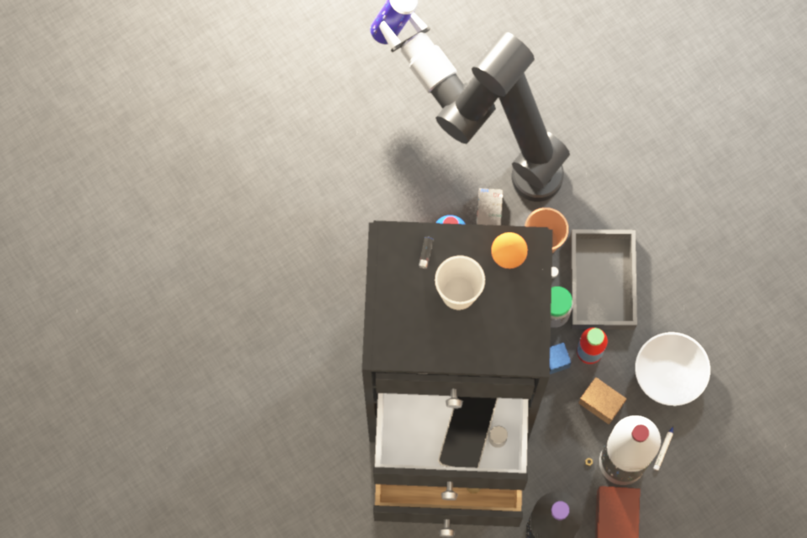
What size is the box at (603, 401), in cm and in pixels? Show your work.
True span ≈ 6.9 cm
Opposite edges: (587, 390), (617, 411)
Span in the image = √((617 - 587)² + (411 - 390)²) = 37 px
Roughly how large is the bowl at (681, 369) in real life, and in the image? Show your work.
True span ≈ 14.0 cm
Opposite edges: (635, 369), (709, 369)
Span in the image = 709 - 635 = 74 px
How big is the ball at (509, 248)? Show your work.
True span ≈ 5.5 cm
Opposite edges: (509, 233), (509, 267)
Span in the image = 267 - 233 = 34 px
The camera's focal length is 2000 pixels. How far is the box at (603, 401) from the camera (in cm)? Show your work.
Depth = focal length · true span / span in the image = 2000 · 6.9 / 37 = 373.0 cm
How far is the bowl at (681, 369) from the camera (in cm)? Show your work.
Depth = focal length · true span / span in the image = 2000 · 14.0 / 74 = 378.4 cm
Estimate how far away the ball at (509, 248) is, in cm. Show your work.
Depth = focal length · true span / span in the image = 2000 · 5.5 / 34 = 323.5 cm
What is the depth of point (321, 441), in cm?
379.3
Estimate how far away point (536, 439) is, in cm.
379.4
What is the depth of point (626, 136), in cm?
395.1
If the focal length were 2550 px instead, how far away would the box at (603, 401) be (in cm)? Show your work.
Depth = focal length · true span / span in the image = 2550 · 6.9 / 37 = 475.5 cm
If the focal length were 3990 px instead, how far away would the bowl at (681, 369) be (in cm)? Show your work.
Depth = focal length · true span / span in the image = 3990 · 14.0 / 74 = 754.9 cm
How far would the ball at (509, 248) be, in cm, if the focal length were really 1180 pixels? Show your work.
Depth = focal length · true span / span in the image = 1180 · 5.5 / 34 = 190.9 cm
